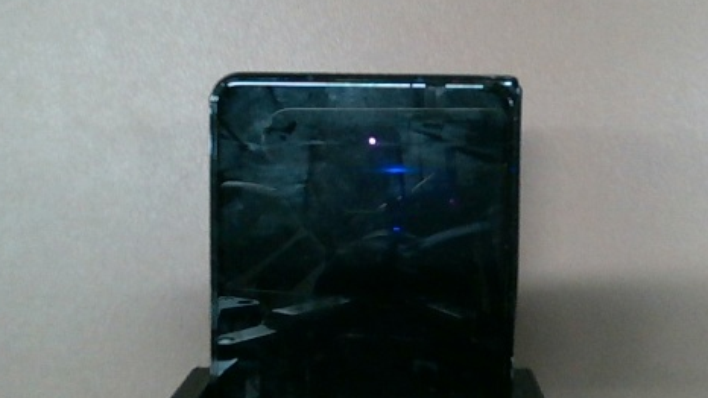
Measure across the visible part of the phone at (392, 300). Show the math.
Real span ≈ 6.7 cm
Edge pixels: (213, 300), (514, 300)
Span in pixels = 514 − 213 = 301 px
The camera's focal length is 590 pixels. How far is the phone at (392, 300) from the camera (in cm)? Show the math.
Distance = focal length × real span / span in pixels = 590 × 6.7 / 301 = 13.1 cm
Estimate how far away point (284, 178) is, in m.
0.129
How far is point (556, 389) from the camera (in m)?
0.179
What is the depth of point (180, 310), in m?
0.170
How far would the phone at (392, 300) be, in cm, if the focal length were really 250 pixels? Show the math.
Distance = focal length × real span / span in pixels = 250 × 6.7 / 301 = 5.6 cm
